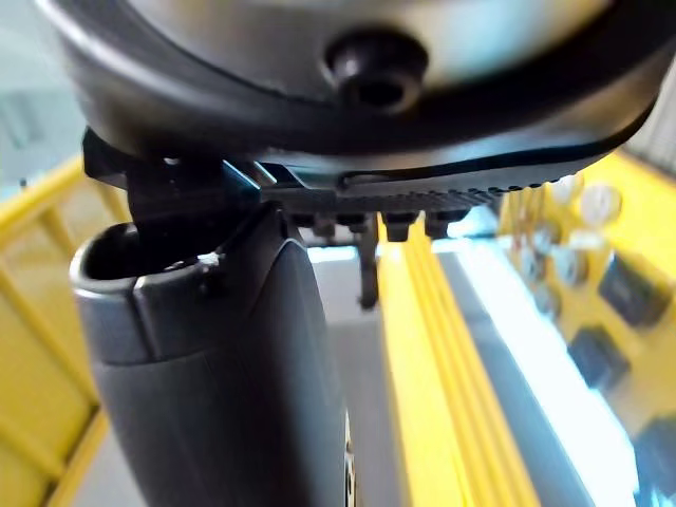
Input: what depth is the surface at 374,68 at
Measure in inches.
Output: approx. 1.8 in
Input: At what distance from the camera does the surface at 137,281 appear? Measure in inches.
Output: approx. 2.1 in
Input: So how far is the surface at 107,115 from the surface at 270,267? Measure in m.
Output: approx. 0.039 m
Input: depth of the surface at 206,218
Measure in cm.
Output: approx. 6.4 cm
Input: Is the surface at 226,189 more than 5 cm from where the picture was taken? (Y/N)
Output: Y
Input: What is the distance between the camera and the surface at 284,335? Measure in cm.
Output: approx. 7.1 cm
